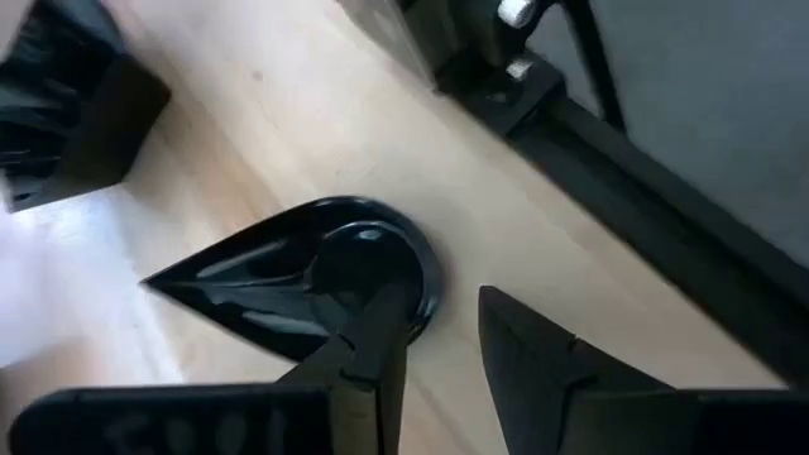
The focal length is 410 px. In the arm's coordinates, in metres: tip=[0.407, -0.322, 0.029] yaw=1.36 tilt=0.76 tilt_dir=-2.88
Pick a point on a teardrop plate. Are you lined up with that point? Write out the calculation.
Teardrop plate: pixel (310, 278)
Spot straight below the gripper: (453, 305)
Offset right in the picture: about -0.045 m
Offset up in the picture: about 0.011 m
Picture right, in the arm's axes = (cos(yaw), sin(yaw)) = (cos(1.36), sin(1.36)) = (0.209, 0.978)
Picture up, in the arm's axes = (-sin(yaw), cos(yaw)) = (-0.978, 0.209)
Move = offset right * picture right + offset up * picture up = -0.045 * (0.209, 0.978) + 0.011 * (-0.978, 0.209) = (-0.020, -0.042) m
Goal = tip + move = (0.407, -0.322) + (-0.020, -0.042) = (0.387, -0.364) m
Length of the move = sqrt((-0.020)^2 + (-0.042)^2) = 0.047 m
Lined up (within 0.02 m)? 0.047 >= 0.02, so no
